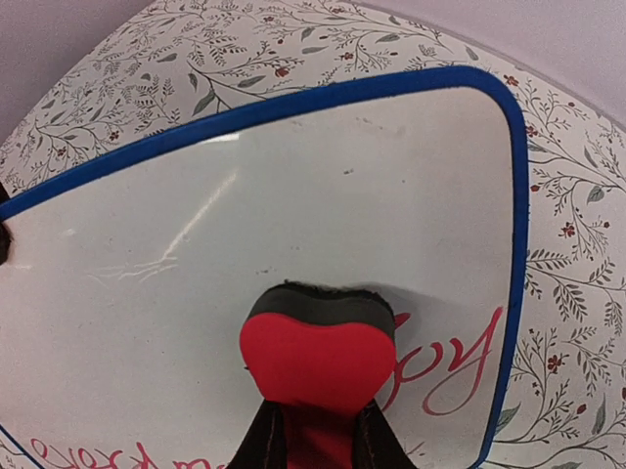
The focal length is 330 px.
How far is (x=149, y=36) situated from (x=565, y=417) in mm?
663

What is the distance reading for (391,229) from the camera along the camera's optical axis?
0.09m

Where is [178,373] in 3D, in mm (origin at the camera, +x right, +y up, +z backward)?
(-47, -49, -103)

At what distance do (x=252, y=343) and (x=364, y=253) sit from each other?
1.47 inches

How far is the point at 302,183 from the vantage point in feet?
0.26

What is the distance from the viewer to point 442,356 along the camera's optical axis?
0.350 ft

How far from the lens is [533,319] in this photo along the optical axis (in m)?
0.20

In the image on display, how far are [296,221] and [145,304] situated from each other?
0.175 ft

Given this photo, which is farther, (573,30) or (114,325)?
(573,30)

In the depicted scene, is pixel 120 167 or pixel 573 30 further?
pixel 573 30

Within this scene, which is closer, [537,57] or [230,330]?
[230,330]

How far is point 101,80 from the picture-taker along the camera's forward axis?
377 millimetres

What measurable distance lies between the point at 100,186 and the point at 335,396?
82mm

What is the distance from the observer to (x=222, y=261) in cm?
8.7

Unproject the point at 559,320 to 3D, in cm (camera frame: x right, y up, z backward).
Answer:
(18.6, -6.7, -20.0)

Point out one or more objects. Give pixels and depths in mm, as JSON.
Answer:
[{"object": "red eraser", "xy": [318, 357], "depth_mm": 75}]

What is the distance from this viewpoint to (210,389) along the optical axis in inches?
4.17

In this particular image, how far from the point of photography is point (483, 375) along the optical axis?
0.373ft
